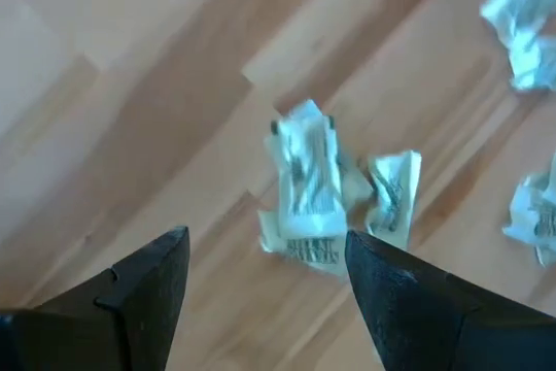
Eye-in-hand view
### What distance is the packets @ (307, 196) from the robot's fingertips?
~70 mm

